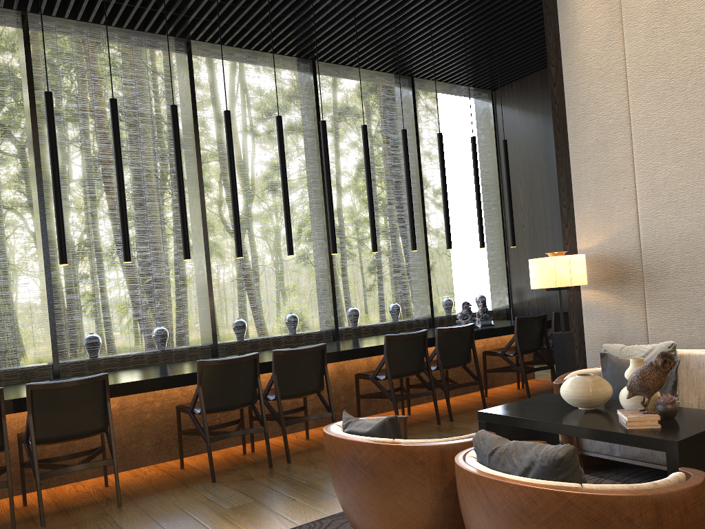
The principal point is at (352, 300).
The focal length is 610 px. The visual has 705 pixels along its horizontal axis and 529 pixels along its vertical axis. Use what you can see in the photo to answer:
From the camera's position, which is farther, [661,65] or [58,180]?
[58,180]

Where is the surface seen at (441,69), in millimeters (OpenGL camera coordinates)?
(1131, 2933, -7729)

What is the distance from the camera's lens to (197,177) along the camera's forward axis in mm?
6269

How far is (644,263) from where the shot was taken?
3.99 meters

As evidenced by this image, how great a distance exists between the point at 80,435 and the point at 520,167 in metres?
6.77

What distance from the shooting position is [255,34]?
247 inches

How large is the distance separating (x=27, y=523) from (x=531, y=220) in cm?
696

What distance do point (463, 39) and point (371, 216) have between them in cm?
250

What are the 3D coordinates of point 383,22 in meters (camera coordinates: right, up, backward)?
(0.32, 2.89, -6.34)

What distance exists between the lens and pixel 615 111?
4.07 meters

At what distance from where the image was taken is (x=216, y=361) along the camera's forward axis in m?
4.18

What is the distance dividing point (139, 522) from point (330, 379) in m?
2.48

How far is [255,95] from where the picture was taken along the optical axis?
265 inches

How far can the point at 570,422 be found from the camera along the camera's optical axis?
9.03ft

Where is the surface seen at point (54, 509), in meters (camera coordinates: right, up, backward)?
(-1.87, -1.31, -3.82)

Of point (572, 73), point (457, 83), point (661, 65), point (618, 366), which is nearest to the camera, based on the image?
point (618, 366)

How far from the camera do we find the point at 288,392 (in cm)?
459

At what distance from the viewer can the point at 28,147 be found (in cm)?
566

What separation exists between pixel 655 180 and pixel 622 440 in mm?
2097

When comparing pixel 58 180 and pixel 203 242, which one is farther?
pixel 203 242

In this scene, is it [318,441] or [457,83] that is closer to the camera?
[318,441]

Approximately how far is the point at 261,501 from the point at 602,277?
2.73 m

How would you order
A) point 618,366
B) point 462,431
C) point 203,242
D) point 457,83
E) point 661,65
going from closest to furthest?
1. point 618,366
2. point 661,65
3. point 462,431
4. point 203,242
5. point 457,83
